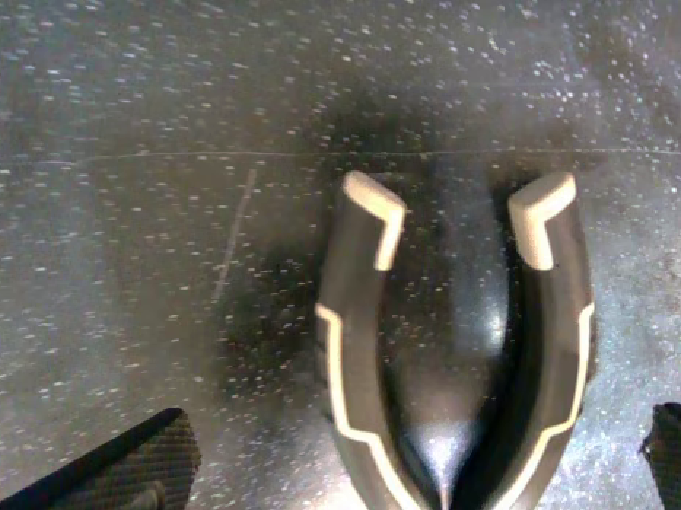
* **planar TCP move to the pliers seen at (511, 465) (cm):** 2.1 right and 0.8 down
